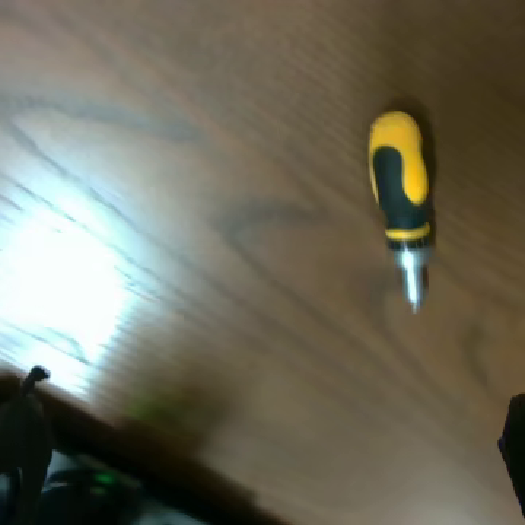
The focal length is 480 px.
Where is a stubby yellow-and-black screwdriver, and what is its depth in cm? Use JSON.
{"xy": [395, 143], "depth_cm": 24.3}
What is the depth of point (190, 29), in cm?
25.1
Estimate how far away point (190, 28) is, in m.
0.251
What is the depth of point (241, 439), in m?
0.323
